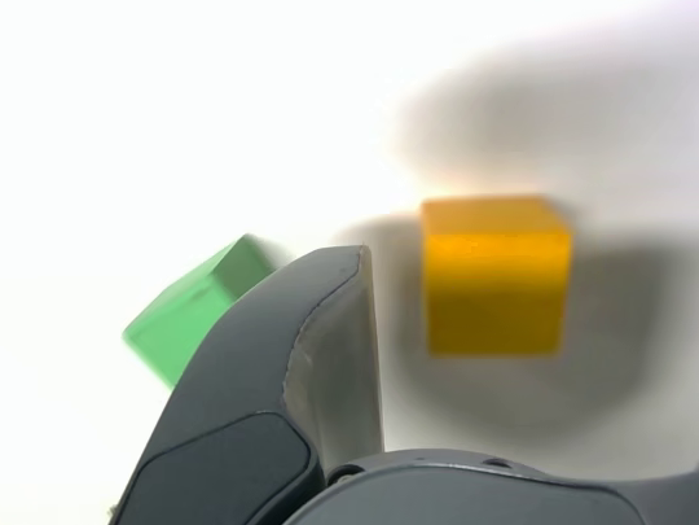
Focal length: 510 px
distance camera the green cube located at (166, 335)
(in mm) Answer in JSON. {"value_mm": 159}
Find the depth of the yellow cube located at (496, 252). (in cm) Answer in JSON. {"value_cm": 14.0}
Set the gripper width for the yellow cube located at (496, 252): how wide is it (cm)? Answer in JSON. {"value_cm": 4.0}
